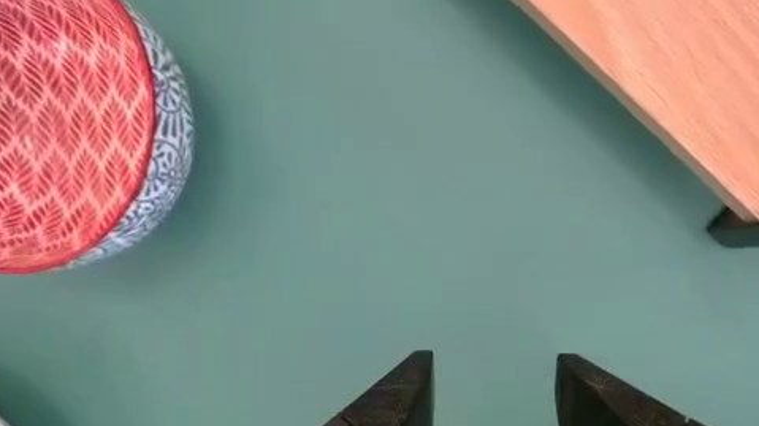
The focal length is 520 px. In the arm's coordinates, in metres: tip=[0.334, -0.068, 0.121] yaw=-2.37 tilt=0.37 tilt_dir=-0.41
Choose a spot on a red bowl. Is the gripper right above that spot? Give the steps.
Red bowl: pixel (46, 116)
Going straight down, the gripper lands at: (513, 322)
Offset right in the image ≈ -0.214 m
Offset up in the image ≈ 0.094 m
Image right, in the arm's axes = (cos(yaw), sin(yaw)) = (cos(-2.37), sin(-2.37)) = (-0.717, -0.697)
Image up, in the arm's axes = (-sin(yaw), cos(yaw)) = (0.697, -0.717)
Move = offset right × image right + offset up × image up = -0.214 × (-0.717, -0.697) + 0.094 × (0.697, -0.717) = (0.219, 0.082) m
Target = tip + move = (0.334, -0.068) + (0.219, 0.082) = (0.553, 0.014) m
Length of the move = √(0.219² + 0.082²) = 0.234 m
Lined up (within 0.02 m)? 0.234 ≥ 0.02, so no
